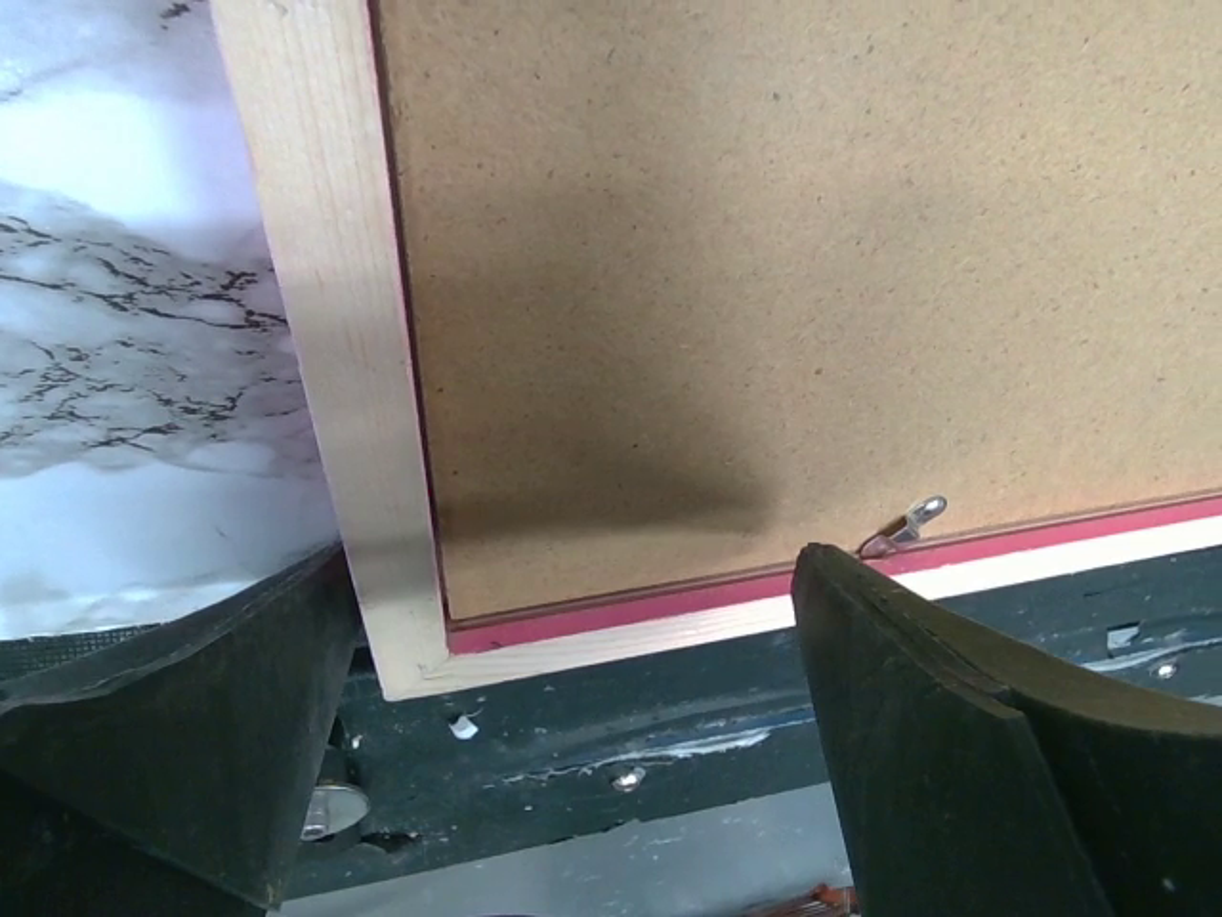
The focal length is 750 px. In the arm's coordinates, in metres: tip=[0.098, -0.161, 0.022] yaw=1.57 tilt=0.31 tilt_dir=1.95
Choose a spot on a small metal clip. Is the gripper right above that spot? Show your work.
Small metal clip: pixel (898, 533)
Going straight down, the gripper lands at: (575, 535)
Offset right in the picture ≈ 0.081 m
Offset up in the picture ≈ -0.023 m
Picture right, in the arm's axes = (cos(yaw), sin(yaw)) = (cos(1.57), sin(1.57)) = (0.001, 1.000)
Picture up, in the arm's axes = (-sin(yaw), cos(yaw)) = (-1.000, 0.001)
Move = offset right × picture right + offset up × picture up = 0.081 × (0.001, 1.000) + (-0.023) × (-1.000, 0.001) = (0.023, 0.081) m
New position = tip + move = (0.098, -0.161) + (0.023, 0.081) = (0.121, -0.080) m
Distance to move = √(0.023² + 0.081²) = 0.084 m
Lined up (within 0.02 m)? 0.084 ≥ 0.02, so no
